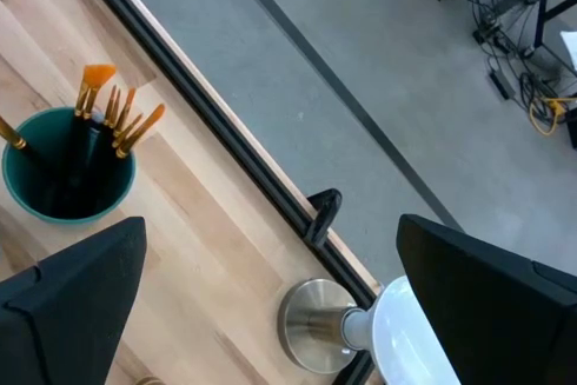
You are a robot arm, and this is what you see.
**If the robot shifts sideways to the camera's right, does it go toward or away from the green cup?**
Away from.

**As seen from the camera, a string stretched from the green cup to the gripper would run in which direction, left or right?**
Right.

